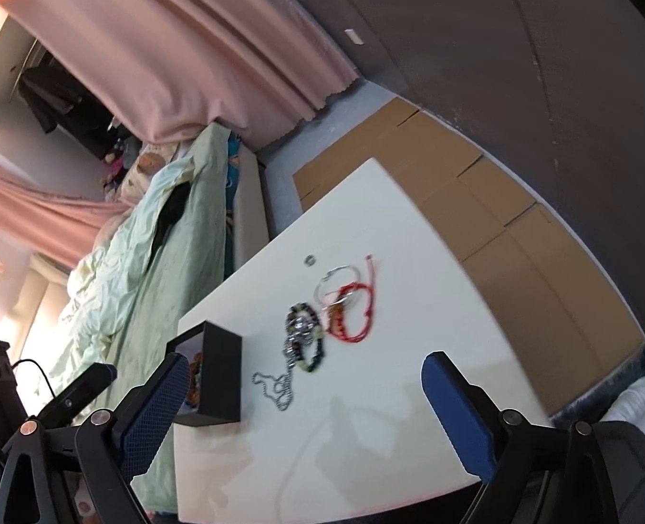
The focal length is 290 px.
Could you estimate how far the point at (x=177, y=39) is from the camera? The distance between the lens and the point at (x=177, y=39) is 1.052 m.
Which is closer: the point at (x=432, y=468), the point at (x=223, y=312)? Of the point at (x=432, y=468) and the point at (x=223, y=312), nearest the camera position is the point at (x=432, y=468).
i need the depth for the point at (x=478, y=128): From the lens, the point at (x=478, y=128) is about 0.730 m away.
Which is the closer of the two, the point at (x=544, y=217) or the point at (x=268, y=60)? Depth-wise, of the point at (x=544, y=217) and the point at (x=268, y=60), the nearer is the point at (x=544, y=217).
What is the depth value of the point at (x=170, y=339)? The distance between the camera and the point at (x=170, y=339) comes out to 0.503 m.
